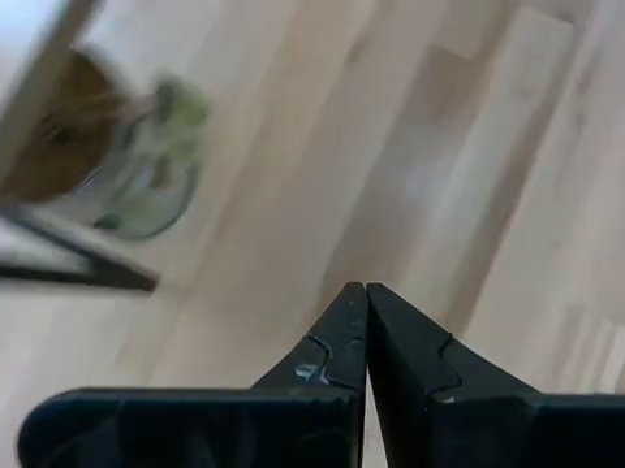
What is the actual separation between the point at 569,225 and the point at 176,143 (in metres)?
0.246

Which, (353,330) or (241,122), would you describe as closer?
(353,330)

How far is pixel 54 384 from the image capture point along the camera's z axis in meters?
0.246

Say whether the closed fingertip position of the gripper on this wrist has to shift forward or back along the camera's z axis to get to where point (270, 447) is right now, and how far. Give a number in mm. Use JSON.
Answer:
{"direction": "back", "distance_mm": 73}

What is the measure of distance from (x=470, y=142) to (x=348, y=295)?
19.7 cm

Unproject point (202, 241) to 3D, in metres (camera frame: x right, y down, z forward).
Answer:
(-0.066, 0.004, 0.255)

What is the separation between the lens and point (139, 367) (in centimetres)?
24.5

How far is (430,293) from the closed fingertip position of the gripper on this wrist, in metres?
0.148

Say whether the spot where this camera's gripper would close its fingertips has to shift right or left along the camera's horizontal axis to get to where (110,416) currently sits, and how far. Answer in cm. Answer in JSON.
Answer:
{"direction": "left", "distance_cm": 3.0}

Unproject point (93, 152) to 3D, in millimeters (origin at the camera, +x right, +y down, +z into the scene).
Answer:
(-93, -35, 182)

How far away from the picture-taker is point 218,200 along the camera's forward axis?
25.9 cm

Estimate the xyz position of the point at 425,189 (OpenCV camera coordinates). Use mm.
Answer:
(69, -27, 255)

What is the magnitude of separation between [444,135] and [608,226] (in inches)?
4.44

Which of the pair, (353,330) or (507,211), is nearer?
(353,330)

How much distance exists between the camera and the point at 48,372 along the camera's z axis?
0.247 m

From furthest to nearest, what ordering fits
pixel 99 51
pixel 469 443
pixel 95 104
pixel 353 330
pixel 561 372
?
1. pixel 99 51
2. pixel 561 372
3. pixel 95 104
4. pixel 353 330
5. pixel 469 443

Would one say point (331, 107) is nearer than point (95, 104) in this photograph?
No

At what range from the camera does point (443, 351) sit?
0.069 meters

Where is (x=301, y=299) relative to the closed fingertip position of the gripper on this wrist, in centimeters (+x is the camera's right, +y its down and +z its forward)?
(-2.0, 1.8, 13.9)

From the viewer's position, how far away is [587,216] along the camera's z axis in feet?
0.815

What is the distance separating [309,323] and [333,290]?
0.078ft

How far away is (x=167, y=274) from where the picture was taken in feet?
0.830

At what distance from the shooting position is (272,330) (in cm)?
24.5

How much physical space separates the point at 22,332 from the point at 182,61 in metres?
0.192

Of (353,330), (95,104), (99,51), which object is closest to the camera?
(353,330)

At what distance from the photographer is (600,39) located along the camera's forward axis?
0.266m

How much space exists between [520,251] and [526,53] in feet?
0.422
